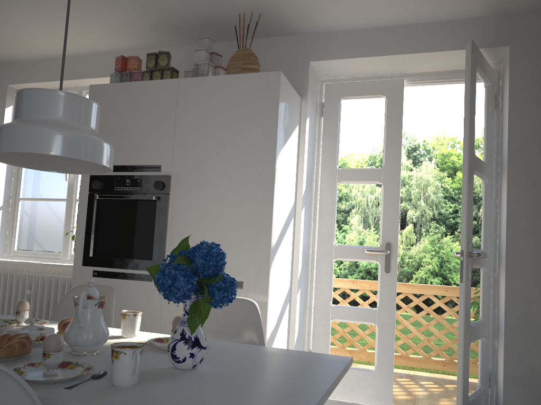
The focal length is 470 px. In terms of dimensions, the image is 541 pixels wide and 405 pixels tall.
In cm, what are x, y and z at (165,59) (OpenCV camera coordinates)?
(-70, -108, 312)

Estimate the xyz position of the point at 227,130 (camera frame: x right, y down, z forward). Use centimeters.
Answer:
(-26, -55, 286)

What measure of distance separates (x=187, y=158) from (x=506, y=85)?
6.77 feet

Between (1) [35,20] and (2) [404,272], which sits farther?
(2) [404,272]

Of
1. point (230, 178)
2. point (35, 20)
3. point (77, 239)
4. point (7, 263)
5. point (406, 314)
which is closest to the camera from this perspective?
point (230, 178)

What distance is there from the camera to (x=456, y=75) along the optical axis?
10.8 feet

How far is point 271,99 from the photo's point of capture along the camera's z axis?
2.79 m

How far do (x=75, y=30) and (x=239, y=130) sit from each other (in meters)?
1.65

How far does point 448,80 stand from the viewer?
3.33 meters

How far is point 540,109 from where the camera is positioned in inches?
110

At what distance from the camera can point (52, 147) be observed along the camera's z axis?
1.38m

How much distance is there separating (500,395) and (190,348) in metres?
2.32

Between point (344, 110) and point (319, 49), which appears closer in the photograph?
point (319, 49)

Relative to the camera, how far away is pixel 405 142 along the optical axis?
475 inches

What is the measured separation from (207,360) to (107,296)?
99cm

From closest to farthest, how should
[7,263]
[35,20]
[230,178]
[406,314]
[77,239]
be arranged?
[230,178] → [77,239] → [35,20] → [7,263] → [406,314]

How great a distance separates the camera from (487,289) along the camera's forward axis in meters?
3.01

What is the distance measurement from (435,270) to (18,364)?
1140 centimetres

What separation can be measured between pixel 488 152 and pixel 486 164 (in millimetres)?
111

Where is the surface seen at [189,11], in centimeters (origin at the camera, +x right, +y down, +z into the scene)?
(-53, -139, 310)

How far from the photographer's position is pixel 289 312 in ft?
10.3

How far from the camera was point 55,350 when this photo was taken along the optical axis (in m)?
1.15
